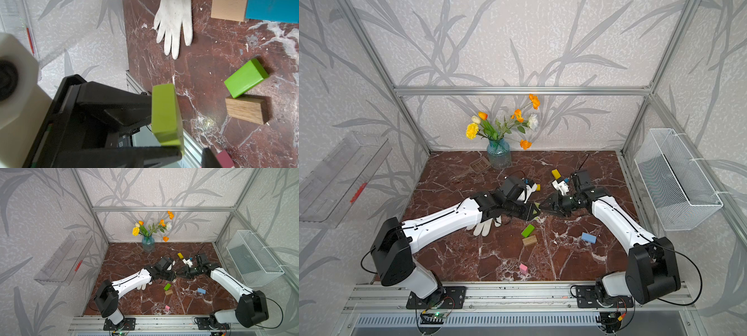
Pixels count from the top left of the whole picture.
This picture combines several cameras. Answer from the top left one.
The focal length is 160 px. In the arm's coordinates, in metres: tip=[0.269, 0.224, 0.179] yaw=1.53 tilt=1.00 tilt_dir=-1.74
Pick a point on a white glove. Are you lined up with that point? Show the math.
White glove: pixel (176, 6)
Where the gripper would land, going straight down: (296, 82)
Gap right in the picture ≈ -0.237 m
Gap up in the picture ≈ 0.076 m
Picture right, in the arm's axes = (cos(yaw), sin(yaw)) = (cos(1.53), sin(1.53)) = (0.041, 0.999)
Picture up, in the arm's axes = (-sin(yaw), cos(yaw)) = (-0.999, 0.041)
Move = gap right × picture right + gap up × picture up = -0.237 × (0.041, 0.999) + 0.076 × (-0.999, 0.041) = (-0.086, -0.234) m
Target = tip + move = (0.269, 0.224) + (-0.086, -0.234) = (0.183, -0.010) m
Distance to move = √((-0.086)² + (-0.234)²) = 0.249 m
Lined up (within 0.02 m)? 0.249 ≥ 0.02, so no
